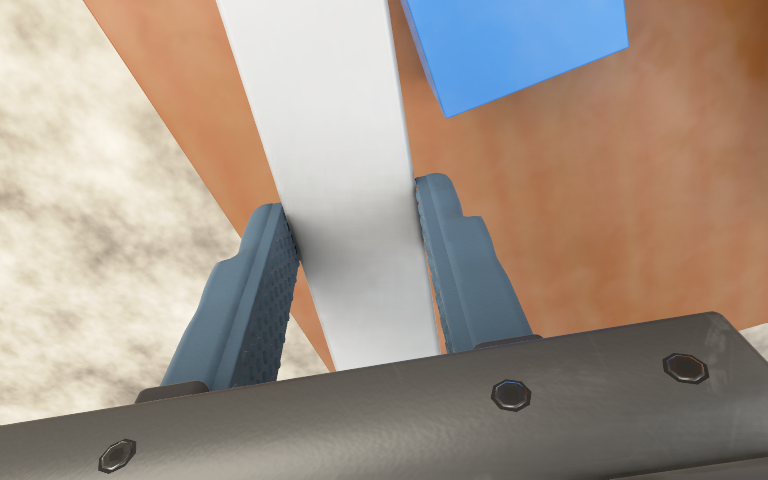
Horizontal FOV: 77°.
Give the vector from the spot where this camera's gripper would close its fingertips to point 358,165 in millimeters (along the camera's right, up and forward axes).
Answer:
(2, 13, -17)

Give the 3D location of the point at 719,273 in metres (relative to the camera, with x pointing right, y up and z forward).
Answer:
(0.399, -0.040, 0.571)

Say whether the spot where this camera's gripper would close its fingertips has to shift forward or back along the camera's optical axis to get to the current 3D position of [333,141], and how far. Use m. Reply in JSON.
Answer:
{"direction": "back", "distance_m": 0.021}

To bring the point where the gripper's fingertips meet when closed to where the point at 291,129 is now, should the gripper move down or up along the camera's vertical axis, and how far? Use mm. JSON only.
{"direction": "up", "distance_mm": 22}

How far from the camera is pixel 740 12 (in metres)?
0.42

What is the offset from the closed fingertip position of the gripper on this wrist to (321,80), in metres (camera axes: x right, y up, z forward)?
(-0.007, 0.033, -0.030)

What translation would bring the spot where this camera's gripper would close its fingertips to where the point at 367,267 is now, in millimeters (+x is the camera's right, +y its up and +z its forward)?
(4, -16, 2)

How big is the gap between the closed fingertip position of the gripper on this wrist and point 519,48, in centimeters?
22.7

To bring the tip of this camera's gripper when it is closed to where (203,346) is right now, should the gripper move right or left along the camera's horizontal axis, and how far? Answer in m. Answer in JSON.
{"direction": "left", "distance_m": 0.027}

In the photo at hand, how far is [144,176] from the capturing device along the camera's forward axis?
1.41 metres

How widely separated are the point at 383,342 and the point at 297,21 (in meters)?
0.11

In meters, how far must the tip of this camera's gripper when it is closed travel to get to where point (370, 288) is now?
0.03

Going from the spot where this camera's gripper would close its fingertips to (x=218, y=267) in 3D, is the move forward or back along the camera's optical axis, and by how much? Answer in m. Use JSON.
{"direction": "back", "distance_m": 0.032}

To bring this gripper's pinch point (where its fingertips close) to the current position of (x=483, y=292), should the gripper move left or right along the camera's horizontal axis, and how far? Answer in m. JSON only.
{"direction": "right", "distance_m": 0.028}

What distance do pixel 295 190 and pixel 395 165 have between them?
30 millimetres

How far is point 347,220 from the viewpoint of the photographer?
144 millimetres

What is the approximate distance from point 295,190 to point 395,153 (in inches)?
1.21

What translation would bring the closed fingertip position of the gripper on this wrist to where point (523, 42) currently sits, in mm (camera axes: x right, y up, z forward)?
(101, 123, 164)

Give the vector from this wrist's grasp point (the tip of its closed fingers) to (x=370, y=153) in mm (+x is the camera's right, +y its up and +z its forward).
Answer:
(5, 17, -19)

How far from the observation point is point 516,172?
0.49 m
